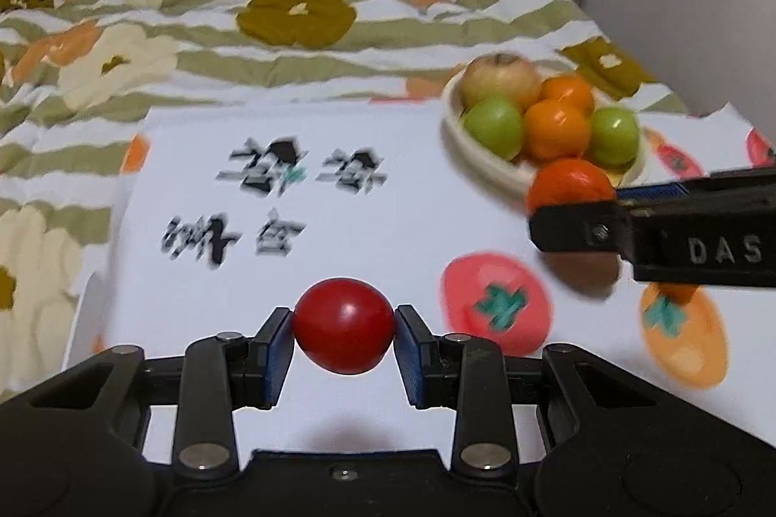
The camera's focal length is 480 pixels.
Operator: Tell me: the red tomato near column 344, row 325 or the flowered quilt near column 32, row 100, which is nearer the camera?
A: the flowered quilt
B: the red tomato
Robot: B
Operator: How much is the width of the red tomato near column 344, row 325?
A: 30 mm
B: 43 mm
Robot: A
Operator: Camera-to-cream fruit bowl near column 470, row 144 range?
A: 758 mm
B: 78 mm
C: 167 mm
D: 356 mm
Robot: D
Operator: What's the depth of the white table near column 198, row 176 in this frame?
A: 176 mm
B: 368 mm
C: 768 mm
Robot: B
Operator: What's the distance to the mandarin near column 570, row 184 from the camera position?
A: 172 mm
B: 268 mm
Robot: A
